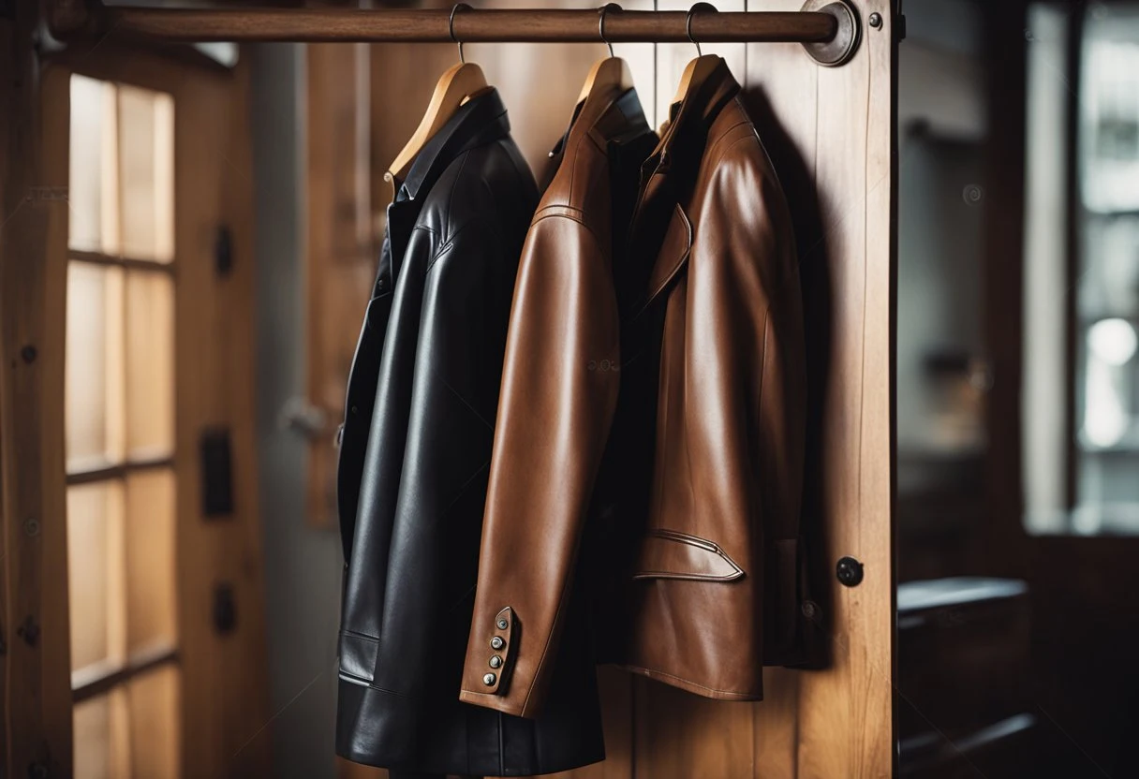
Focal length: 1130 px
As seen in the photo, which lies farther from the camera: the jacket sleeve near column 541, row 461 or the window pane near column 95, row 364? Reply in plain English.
Depth comparison of the jacket sleeve near column 541, row 461 and the window pane near column 95, row 364: the farther is the window pane.

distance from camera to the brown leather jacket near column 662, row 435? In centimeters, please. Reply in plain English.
The distance between the lens and the brown leather jacket near column 662, row 435 is 143.0cm.

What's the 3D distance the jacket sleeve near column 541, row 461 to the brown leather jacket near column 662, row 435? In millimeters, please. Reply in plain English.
Going straight from the jacket sleeve near column 541, row 461 to the brown leather jacket near column 662, row 435 covers 168mm.

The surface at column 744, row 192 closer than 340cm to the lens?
yes

